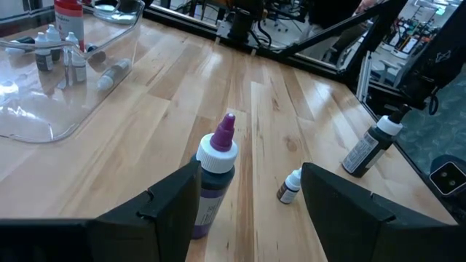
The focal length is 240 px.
Would the purple-tipped bottle seen at (217, 150) need a longer hook than the red bottle seen at (70, 18) to pull it in to the camera?
no
Looking from the camera, where would a wedge on the purple-tipped bottle seen at (217, 150) stop it from drifting sideways into the red bottle seen at (70, 18), right or left?
left
Sweeping across the picture rightward, which of the purple-tipped bottle seen at (217, 150) or the small bottle seen at (376, 142) gets touched first?
the purple-tipped bottle
If the photo were cut along a vertical line running between the red bottle seen at (70, 18) and the small bottle seen at (376, 142), which piece would hold the small bottle seen at (376, 142), the left or right one?
right
A helper must lay a rope straight from the camera to one object. Which requires the longest rope, the purple-tipped bottle seen at (217, 150) or the white cap seen at (390, 127)?
the white cap
